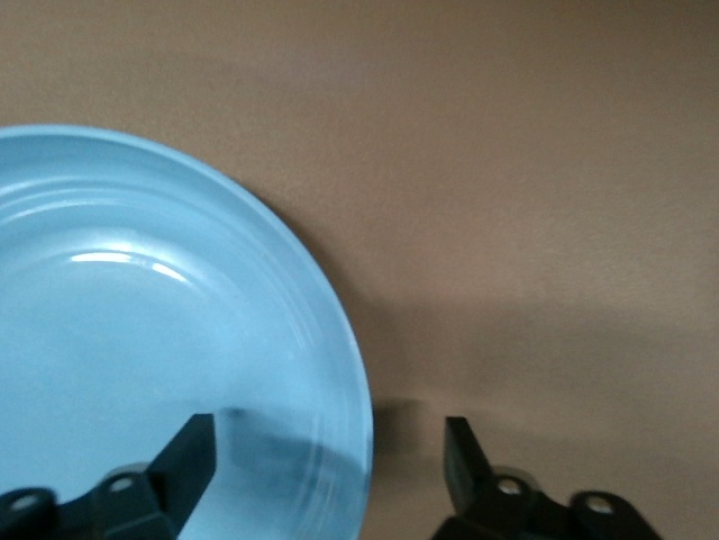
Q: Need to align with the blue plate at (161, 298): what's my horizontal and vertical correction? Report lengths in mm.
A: left 61 and up 51
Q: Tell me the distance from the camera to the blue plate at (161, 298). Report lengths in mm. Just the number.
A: 155
